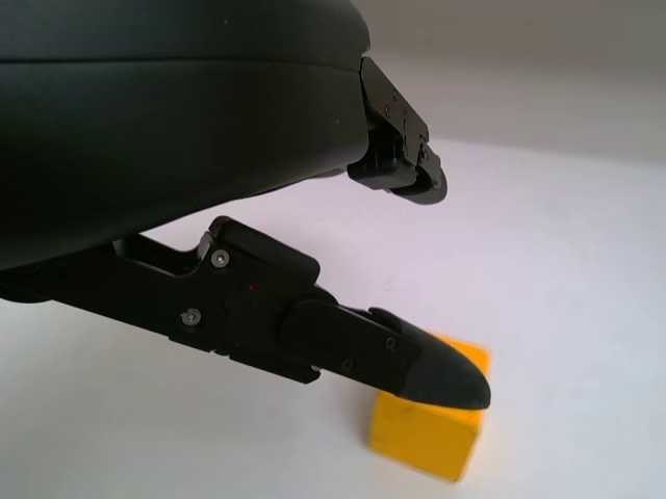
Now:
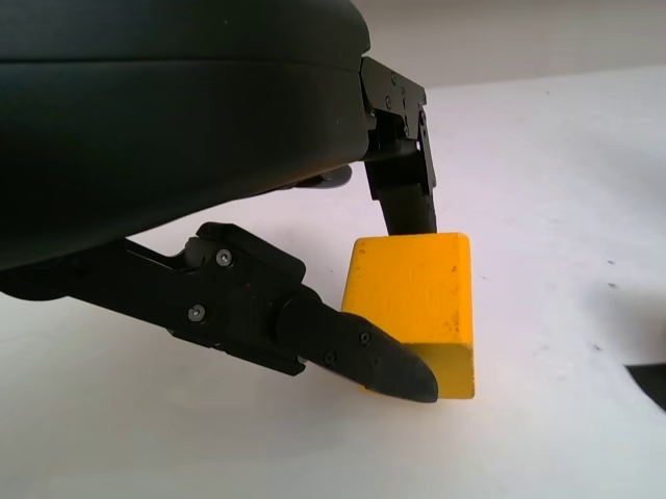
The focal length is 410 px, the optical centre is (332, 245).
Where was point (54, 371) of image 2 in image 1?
[149, 352]
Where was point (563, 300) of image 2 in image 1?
[644, 440]
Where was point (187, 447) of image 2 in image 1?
[249, 465]
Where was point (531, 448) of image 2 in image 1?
out of view
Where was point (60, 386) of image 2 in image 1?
[152, 367]
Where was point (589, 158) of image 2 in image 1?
out of view
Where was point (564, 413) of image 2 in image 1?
out of view
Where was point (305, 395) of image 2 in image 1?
[363, 451]
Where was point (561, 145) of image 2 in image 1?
out of view
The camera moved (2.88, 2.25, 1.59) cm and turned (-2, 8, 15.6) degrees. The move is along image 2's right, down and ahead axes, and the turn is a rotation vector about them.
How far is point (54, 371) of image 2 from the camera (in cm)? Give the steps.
In image 1: (149, 352)
Lens distortion: small
Without the rotation = (149, 352) rotated by (2, -8, -15.6) degrees = (116, 400)
Parallax in x = 116 - 54 = 62 px
Pixels from centre = 116 - 332 = -216 px
Depth = (focal length · move right - pixels from centre · move ahead) / parallax = (410 · 2.88 - (-216) · 1.59) / 62 = (1180.8 - (-343.44)) / 62 = 1524.24 / 62 = 24.6 cm
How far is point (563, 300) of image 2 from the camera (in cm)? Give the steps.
In image 1: (644, 440)
Lens distortion: small
Without the rotation = (644, 440) rotated by (2, -8, -15.6) degrees = (593, 332)
Parallax in y = 332 - 300 = 32 px
Pixels from centre = 332 - 245 = 87 px
Depth = (focal length · move down - pixels from centre · move ahead) / parallax = (410 · 2.25 - 87 · 1.59) / 32 = (922.5 - 138.33) / 32 = 784.17 / 32 = 24.5 cm
